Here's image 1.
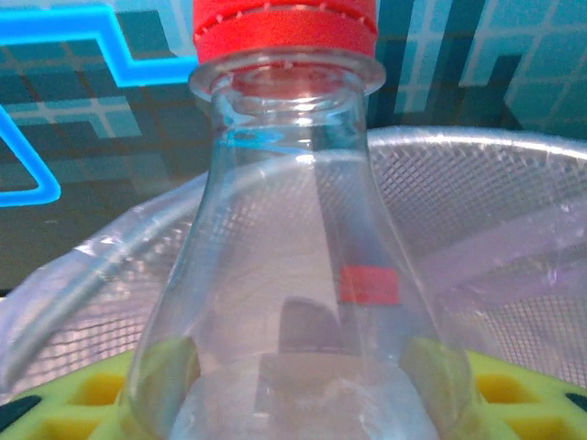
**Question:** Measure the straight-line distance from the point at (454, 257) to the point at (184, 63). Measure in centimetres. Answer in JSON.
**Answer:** {"value_cm": 20.0}

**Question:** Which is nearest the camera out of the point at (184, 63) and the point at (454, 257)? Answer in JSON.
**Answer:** {"value": "point at (454, 257)"}

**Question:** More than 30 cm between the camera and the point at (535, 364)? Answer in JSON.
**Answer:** {"value": false}

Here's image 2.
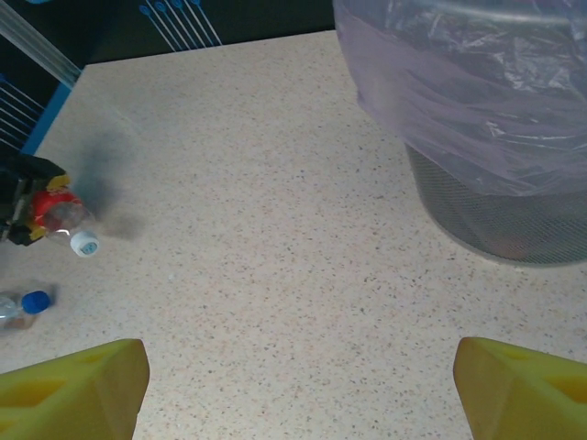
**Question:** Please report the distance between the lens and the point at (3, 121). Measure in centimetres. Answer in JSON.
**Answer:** {"value_cm": 72.7}

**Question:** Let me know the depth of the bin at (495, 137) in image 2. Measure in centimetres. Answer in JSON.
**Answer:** {"value_cm": 13.4}

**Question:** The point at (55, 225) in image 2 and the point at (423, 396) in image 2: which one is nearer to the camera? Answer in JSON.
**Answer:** {"value": "point at (423, 396) in image 2"}

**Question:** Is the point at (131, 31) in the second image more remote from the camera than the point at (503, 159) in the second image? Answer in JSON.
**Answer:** {"value": true}

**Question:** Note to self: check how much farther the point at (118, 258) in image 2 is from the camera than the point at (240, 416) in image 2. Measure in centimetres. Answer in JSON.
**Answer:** {"value_cm": 15.3}

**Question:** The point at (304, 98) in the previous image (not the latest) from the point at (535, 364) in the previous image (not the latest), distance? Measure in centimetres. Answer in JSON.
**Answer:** {"value_cm": 20.7}

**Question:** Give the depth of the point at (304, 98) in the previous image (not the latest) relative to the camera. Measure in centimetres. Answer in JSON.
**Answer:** {"value_cm": 7.8}

